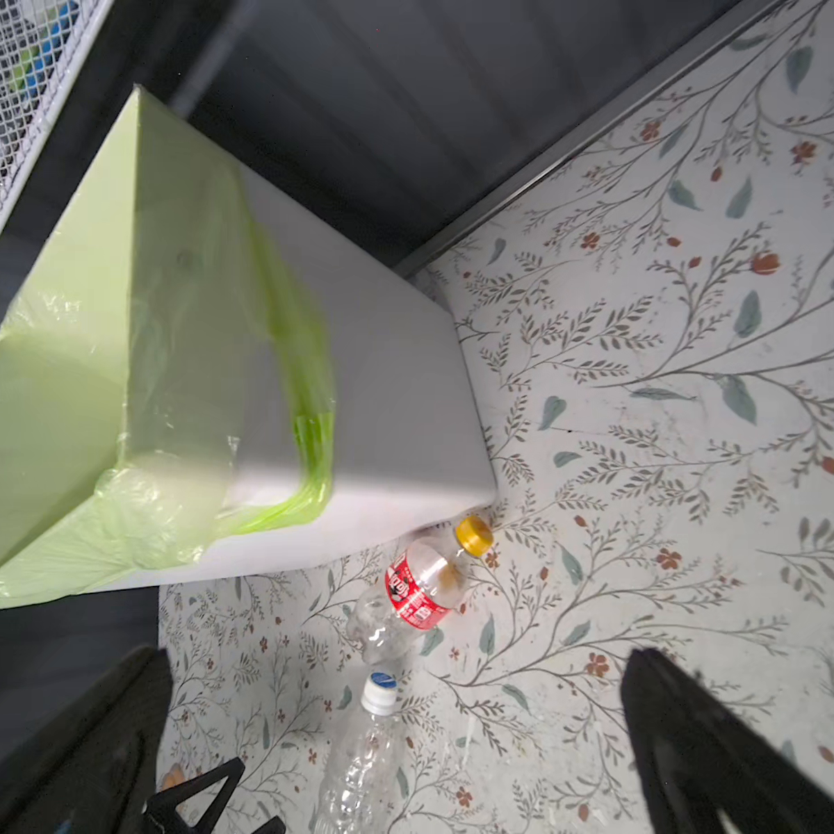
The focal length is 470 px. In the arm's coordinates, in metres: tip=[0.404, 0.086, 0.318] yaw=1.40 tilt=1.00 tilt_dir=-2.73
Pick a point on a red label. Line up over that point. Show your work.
Red label: at (414, 606)
Spot straight below the gripper: (684, 599)
Gap right in the picture ≈ -0.189 m
Gap up in the picture ≈ -0.008 m
Picture right, in the arm's axes = (cos(yaw), sin(yaw)) = (cos(1.40), sin(1.40)) = (0.170, 0.985)
Picture up, in the arm's axes = (-sin(yaw), cos(yaw)) = (-0.985, 0.170)
Move = gap right × picture right + gap up × picture up = -0.189 × (0.170, 0.985) + (-0.008) × (-0.985, 0.170) = (-0.024, -0.188) m
New position = tip + move = (0.404, 0.086) + (-0.024, -0.188) = (0.380, -0.102) m
Distance to move = √((-0.024)² + (-0.188)²) = 0.190 m
Lined up already (within 0.02 m)? 0.190 ≥ 0.02, so no
